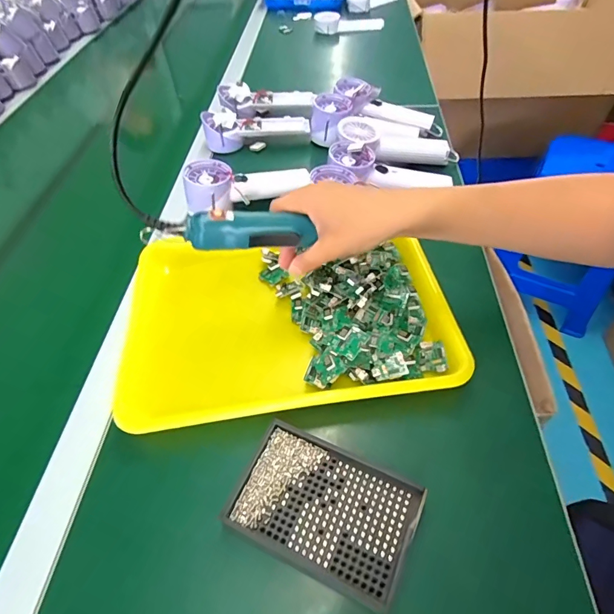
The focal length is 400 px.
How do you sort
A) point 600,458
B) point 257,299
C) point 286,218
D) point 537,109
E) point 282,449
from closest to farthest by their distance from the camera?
point 282,449
point 286,218
point 257,299
point 600,458
point 537,109

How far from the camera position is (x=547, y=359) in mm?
1177

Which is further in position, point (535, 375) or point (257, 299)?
point (535, 375)

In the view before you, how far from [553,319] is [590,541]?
1.02 metres

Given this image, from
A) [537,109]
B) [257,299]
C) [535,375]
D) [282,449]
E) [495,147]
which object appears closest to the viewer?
[282,449]

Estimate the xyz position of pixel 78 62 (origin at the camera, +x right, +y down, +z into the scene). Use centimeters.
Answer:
(-58.1, -62.5, 103.0)

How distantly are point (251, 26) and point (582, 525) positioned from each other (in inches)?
50.32

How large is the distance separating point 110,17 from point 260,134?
0.80m

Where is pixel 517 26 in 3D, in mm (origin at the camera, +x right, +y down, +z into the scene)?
(535, -712, 1017)

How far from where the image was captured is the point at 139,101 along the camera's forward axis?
1.78 metres

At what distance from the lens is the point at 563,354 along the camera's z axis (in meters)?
1.20

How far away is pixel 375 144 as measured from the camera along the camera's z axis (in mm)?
584

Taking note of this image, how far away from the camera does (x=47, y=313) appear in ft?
3.35

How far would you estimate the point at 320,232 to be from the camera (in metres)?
0.39

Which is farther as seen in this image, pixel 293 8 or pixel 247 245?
pixel 293 8

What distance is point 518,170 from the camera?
4.267 ft

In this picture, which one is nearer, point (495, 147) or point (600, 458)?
point (600, 458)

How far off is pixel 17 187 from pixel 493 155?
4.509ft

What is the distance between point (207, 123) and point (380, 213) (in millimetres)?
410

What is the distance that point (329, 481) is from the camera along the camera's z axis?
1.087 ft

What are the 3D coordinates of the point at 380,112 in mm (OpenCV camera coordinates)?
(121, -321, 662)

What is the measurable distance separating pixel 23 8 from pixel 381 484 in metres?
1.20

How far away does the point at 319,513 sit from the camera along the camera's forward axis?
0.32 metres
